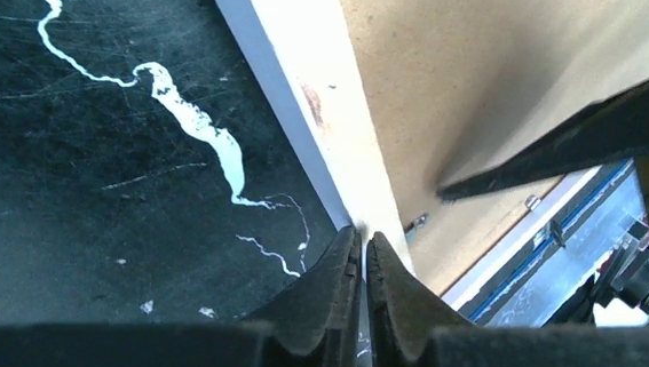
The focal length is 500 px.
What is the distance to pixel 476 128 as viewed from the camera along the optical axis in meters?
0.179

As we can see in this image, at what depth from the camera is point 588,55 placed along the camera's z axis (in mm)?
203

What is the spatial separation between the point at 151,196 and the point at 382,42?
66mm

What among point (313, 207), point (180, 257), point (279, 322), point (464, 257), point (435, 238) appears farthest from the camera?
point (464, 257)

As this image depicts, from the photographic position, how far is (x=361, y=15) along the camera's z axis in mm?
111

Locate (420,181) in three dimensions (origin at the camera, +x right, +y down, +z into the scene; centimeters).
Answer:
(3.5, -0.1, 17.6)

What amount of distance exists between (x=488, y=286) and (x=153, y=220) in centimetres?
33.2

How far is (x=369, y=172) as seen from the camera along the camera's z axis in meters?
0.133

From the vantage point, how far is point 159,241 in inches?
5.05

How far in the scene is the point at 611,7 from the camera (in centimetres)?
18.7

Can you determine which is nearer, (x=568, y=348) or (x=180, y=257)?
(x=568, y=348)

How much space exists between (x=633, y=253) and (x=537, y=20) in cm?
93.2

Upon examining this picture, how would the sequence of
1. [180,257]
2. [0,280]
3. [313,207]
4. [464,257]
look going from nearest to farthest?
[0,280] < [180,257] < [313,207] < [464,257]

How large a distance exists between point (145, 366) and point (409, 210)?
0.519ft

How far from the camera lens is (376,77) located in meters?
0.127

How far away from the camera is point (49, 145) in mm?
95

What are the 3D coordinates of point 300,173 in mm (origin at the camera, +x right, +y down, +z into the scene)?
(-7, -3, 147)

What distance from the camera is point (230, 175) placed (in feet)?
0.425

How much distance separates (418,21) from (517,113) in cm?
8.9

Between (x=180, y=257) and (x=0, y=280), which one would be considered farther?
(x=180, y=257)

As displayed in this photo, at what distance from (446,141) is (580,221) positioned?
0.365 meters

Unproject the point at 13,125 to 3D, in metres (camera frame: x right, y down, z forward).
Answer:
(-0.053, -0.010, 0.089)
